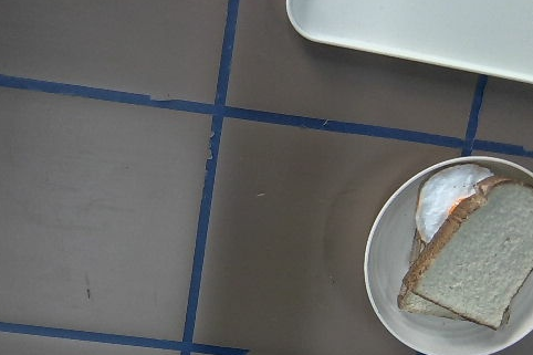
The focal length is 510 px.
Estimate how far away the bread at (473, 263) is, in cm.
46.1
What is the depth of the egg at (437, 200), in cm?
46.6
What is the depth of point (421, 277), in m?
0.465
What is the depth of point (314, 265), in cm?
50.8
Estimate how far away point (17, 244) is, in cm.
49.6
